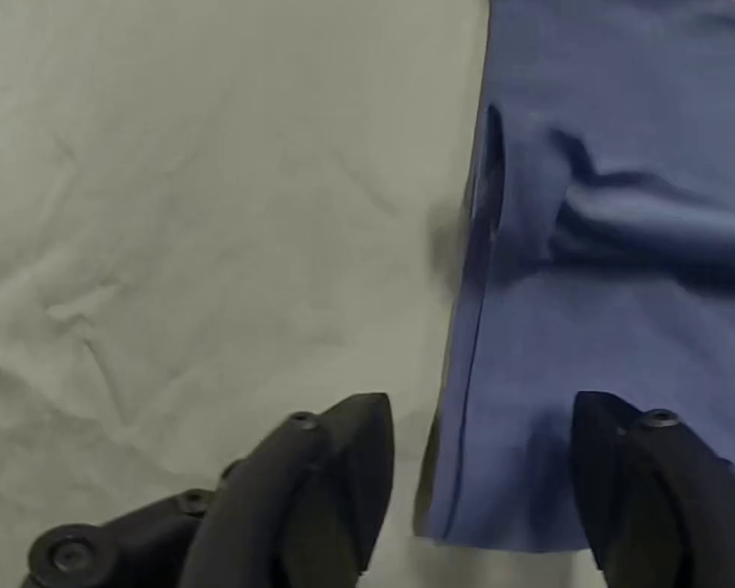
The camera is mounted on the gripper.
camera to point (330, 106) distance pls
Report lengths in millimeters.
166
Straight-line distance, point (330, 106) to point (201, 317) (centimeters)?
9.7
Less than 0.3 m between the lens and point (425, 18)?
yes
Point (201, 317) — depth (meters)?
0.144
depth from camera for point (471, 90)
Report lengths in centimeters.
15.9
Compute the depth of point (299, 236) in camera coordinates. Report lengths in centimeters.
14.7
